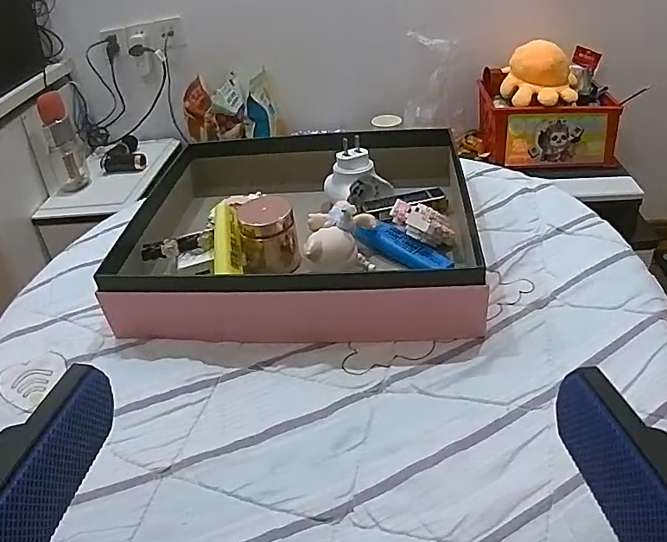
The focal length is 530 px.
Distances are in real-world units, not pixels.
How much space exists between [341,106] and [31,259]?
907 millimetres

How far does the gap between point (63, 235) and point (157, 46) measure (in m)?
0.564

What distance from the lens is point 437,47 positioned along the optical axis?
114.0cm

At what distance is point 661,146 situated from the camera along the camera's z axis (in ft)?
4.433

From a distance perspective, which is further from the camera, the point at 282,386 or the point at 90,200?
the point at 90,200

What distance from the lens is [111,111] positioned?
55.66 inches

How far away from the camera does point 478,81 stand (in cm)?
127.7

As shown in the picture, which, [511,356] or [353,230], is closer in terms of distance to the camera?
[511,356]

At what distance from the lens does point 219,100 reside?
1282 millimetres

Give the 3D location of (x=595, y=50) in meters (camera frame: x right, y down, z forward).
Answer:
(0.705, -0.573, 1.210)

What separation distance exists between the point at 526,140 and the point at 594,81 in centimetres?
35.0

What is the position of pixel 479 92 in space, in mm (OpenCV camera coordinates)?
(371, -447, 1260)

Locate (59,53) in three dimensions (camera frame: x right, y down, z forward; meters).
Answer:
(-0.812, -0.623, 1.323)

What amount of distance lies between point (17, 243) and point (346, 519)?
1.192 metres

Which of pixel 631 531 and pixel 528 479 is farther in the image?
pixel 528 479

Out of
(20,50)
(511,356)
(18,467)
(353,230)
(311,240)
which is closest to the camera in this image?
(18,467)

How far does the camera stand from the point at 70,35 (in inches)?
50.91

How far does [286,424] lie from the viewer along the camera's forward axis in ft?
1.055

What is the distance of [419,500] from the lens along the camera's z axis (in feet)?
0.878

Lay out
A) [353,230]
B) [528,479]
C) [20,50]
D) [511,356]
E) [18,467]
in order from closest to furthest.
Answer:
[18,467]
[528,479]
[511,356]
[353,230]
[20,50]

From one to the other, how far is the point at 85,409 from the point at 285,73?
1.346m

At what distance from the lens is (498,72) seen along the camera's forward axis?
1.192m

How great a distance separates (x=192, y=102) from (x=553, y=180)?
91.2 cm
